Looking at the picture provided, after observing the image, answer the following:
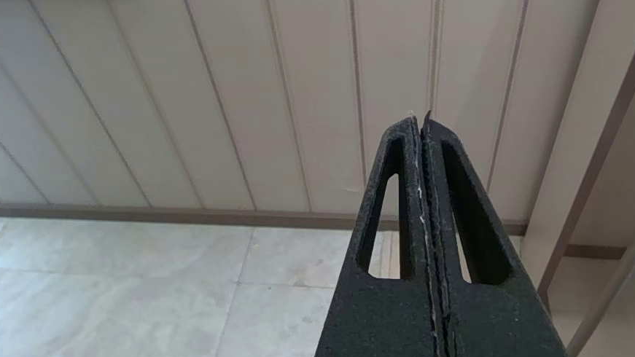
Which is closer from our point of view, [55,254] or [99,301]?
[99,301]

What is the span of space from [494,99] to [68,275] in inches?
35.55

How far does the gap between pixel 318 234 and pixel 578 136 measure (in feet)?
1.851

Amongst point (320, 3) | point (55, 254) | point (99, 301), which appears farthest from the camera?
point (55, 254)

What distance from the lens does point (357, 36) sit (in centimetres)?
68.0

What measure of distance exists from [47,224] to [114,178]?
24.4cm

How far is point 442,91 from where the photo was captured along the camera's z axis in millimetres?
729

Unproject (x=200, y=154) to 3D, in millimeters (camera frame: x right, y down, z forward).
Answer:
(-215, -46, 924)

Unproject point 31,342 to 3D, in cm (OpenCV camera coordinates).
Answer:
(-52.1, 30.2, 96.7)

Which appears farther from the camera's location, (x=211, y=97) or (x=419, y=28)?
(x=211, y=97)

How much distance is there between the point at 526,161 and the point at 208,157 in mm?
584

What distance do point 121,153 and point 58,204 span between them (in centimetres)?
27.3

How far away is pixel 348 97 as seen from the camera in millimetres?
767

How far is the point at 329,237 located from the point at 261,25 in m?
0.484

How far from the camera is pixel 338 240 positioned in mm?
1019

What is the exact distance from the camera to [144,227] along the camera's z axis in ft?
3.554

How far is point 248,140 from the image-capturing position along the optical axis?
87.9 centimetres

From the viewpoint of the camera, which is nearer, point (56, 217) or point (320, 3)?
point (320, 3)

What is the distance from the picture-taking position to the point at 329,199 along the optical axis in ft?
3.202

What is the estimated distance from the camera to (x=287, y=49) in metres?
0.717

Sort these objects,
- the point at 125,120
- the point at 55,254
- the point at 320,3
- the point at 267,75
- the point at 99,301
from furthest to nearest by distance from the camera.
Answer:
1. the point at 55,254
2. the point at 99,301
3. the point at 125,120
4. the point at 267,75
5. the point at 320,3

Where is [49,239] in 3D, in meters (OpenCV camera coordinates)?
(-0.570, 0.129, 1.108)

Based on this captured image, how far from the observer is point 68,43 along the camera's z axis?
2.529 feet
